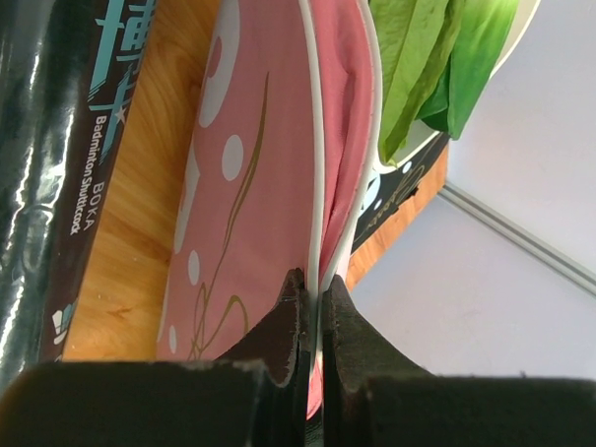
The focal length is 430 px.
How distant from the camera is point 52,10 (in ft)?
0.52

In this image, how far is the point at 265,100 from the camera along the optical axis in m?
0.18

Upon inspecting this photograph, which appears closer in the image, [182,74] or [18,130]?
[18,130]

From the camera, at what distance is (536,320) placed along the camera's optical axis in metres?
0.81

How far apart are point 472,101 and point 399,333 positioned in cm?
58.8

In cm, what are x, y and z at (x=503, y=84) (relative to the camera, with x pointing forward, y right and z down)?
(59.1, 29.4, -19.9)

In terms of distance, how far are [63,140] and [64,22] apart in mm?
48

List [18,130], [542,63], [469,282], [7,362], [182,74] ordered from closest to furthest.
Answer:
1. [18,130]
2. [7,362]
3. [182,74]
4. [542,63]
5. [469,282]

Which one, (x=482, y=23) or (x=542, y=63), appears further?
(x=542, y=63)

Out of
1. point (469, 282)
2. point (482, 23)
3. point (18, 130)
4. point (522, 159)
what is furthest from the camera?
point (469, 282)

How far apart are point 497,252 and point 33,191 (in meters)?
0.88

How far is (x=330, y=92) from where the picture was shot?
0.443 feet

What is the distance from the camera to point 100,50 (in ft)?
0.57

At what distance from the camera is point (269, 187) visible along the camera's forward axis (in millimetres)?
176

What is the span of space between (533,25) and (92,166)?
20.23 inches

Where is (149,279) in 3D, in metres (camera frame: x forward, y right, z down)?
(0.383, -0.131, 0.049)

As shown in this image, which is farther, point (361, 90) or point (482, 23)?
point (482, 23)

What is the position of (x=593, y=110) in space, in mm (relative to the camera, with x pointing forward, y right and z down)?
(516, 374, -143)

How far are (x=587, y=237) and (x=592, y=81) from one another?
0.35 m

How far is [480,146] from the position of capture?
2.453 feet

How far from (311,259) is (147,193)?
0.23m

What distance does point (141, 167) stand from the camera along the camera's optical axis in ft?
1.01

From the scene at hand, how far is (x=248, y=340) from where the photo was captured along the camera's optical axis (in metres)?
0.09
